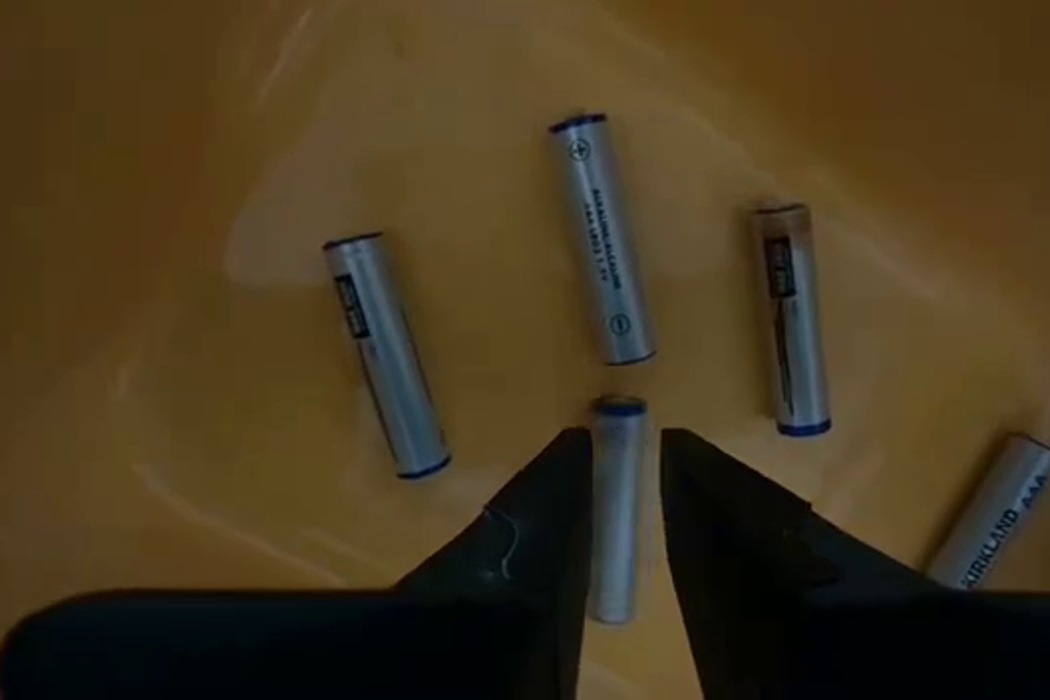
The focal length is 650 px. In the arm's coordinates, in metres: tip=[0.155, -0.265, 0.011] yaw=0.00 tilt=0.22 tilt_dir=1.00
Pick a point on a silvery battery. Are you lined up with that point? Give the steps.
Silvery battery: at (615, 452)
Going straight down, the gripper lands at: (601, 428)
Error right in the image ~ 0.003 m
Error up in the image ~ -0.004 m
Image right, in the arm's axes = (cos(yaw), sin(yaw)) = (cos(0.00), sin(0.00)) = (1.000, 0.000)
Image up, in the arm's axes = (-sin(yaw), cos(yaw)) = (0.000, 1.000)
Move = error right * image right + error up * image up = 0.003 * (1.000, 0.000) + (-0.004) * (0.000, 1.000) = (0.003, -0.004) m
New position = tip + move = (0.155, -0.265) + (0.003, -0.004) = (0.158, -0.269) m
Length of the move = sqrt(0.003**2 + (-0.004)**2) = 0.005 m
Lined up (within 0.02 m)? 0.005 < 0.02, so yes
